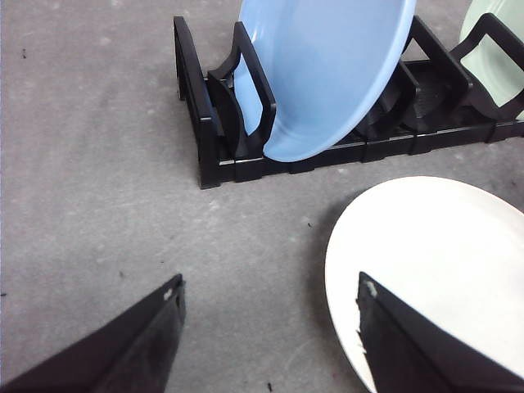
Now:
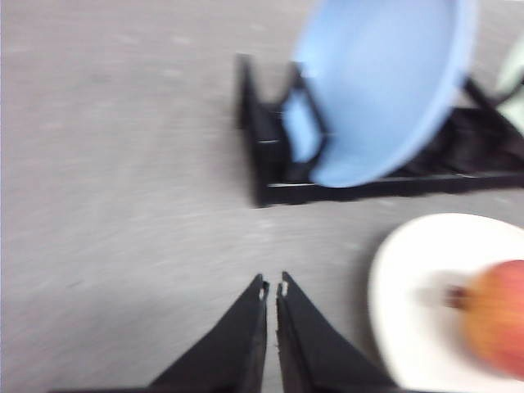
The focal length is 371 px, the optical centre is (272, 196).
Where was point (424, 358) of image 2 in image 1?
hidden
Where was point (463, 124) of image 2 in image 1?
[417, 82]
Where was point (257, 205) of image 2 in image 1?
[204, 186]
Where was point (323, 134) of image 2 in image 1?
[267, 104]
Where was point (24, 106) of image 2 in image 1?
out of view
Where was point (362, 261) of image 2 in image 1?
[317, 236]
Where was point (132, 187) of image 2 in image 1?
[64, 178]
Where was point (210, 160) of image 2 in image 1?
[151, 139]
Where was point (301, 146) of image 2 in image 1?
[247, 117]
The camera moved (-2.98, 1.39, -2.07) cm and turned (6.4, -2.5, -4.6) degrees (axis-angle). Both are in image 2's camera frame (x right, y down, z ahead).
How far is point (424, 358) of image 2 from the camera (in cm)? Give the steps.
Same point in image 1: hidden, so can't triangulate
Depth ≈ 26.7 cm
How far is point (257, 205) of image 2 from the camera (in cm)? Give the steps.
Same point in image 1: (204, 186)
Lens distortion: small
Corrected for the turn = (204, 186) rotated by (-6.4, 2.5, 4.6) degrees = (220, 223)
Disparity in x = 220 − 257 = -37 px
Pixels from centre = 220 − 272 = -52 px
Depth = (focal length × move right − pixels from centre × move ahead) / disparity = (371 × (-2.98) − (-52) × (-2.07)) / (-37) = (-1105.58 − 107.64) / (-37) = -1213.22 / (-37) = 32.8 cm
